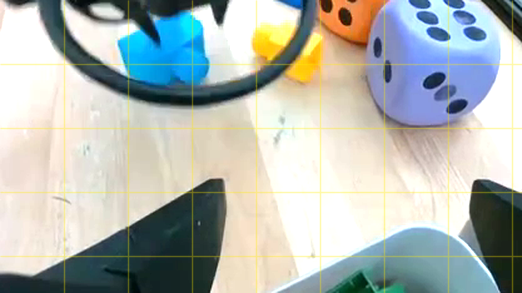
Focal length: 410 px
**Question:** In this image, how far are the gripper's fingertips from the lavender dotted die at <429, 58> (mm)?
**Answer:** 188 millimeters in a straight line.

